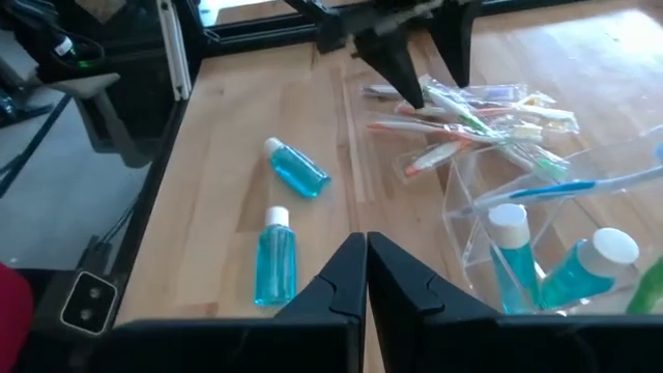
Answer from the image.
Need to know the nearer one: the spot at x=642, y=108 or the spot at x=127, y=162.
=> The spot at x=642, y=108.
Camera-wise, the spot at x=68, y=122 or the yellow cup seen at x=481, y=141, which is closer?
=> Not in the image.
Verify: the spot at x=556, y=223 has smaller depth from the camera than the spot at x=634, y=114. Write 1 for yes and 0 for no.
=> 1
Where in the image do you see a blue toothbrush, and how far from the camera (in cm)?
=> x=560, y=187, 22.9cm
